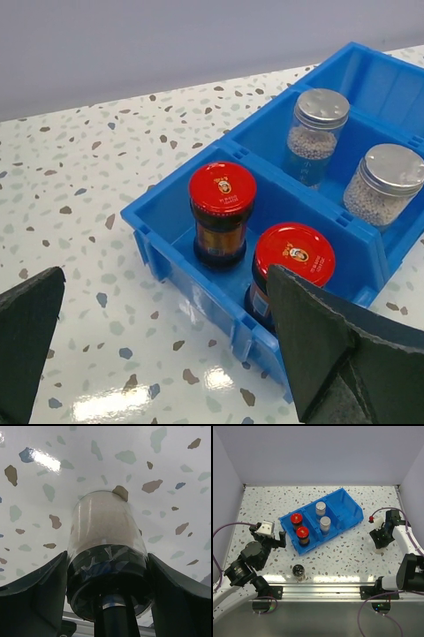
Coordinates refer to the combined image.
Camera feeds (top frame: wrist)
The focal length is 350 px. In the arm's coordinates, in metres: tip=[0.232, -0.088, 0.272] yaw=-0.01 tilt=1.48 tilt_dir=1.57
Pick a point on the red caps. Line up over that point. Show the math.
Red caps: at (222, 190)
Going straight down, the gripper lands at: (193, 388)
Gap right in the picture ~ 0.037 m
Gap up in the picture ~ 0.150 m
Picture right, in the arm's axes = (cos(yaw), sin(yaw)) = (cos(-0.01), sin(-0.01)) = (1.000, -0.010)
Picture up, in the arm's axes = (-sin(yaw), cos(yaw)) = (0.010, 1.000)
Move = gap right * picture right + gap up * picture up = 0.037 * (1.000, -0.010) + 0.150 * (0.010, 1.000) = (0.038, 0.150) m
Goal = tip + move = (0.232, -0.088) + (0.038, 0.150) = (0.270, 0.062) m
Length of the move = sqrt(0.038**2 + 0.150**2) = 0.155 m
Lined up already (within 0.02 m)? 0.155 >= 0.02, so no
